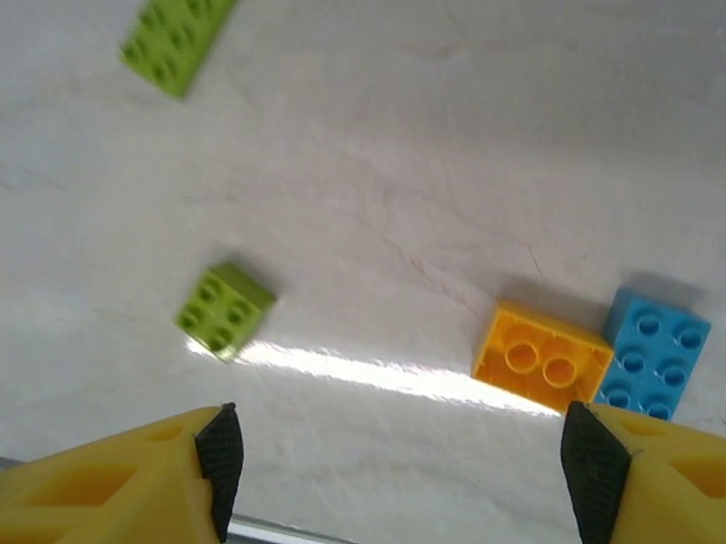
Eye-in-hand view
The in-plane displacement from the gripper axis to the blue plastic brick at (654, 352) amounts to 10 centimetres to the right and 5 centimetres down.
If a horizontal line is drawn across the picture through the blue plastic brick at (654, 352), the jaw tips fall below it.
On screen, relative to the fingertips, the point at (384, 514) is lower.
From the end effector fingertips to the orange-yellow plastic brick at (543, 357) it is 13 centimetres.
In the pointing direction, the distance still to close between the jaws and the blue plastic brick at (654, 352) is 9 centimetres.
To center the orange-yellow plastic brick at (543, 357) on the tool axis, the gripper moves 6 centimetres to the right and 6 centimetres down.
